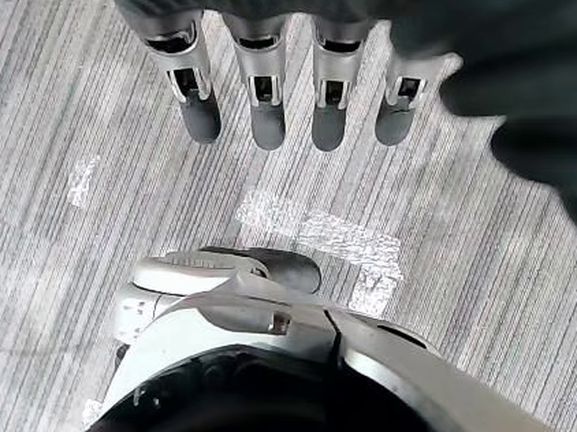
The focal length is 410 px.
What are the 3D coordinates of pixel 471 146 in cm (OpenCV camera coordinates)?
(25.4, -9.6, 57.1)

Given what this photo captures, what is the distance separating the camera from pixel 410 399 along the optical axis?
0.081 metres

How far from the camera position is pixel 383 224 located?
0.593m

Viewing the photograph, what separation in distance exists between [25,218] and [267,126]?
0.542m

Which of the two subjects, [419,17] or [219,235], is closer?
[419,17]

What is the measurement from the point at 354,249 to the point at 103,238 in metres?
0.359

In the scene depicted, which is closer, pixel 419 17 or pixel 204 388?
pixel 419 17

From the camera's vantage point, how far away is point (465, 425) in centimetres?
7.2

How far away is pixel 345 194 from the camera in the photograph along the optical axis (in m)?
0.594

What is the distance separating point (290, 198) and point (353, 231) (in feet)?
0.337

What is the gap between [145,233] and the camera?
588 millimetres

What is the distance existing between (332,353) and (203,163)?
51.2 cm

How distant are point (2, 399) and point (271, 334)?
66.5 cm

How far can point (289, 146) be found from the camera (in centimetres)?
58.6

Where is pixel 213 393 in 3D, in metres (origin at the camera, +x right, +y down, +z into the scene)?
(-0.019, 0.046, 0.108)

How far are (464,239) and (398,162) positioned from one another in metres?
0.143

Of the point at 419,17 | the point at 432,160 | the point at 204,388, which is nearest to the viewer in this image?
the point at 419,17

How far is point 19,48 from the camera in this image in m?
0.576

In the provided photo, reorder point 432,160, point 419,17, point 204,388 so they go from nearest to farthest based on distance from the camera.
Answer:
point 419,17 < point 204,388 < point 432,160

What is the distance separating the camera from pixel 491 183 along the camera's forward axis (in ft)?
1.882

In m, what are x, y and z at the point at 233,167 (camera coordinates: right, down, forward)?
(-0.079, -0.070, 0.593)

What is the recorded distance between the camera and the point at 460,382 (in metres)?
0.088
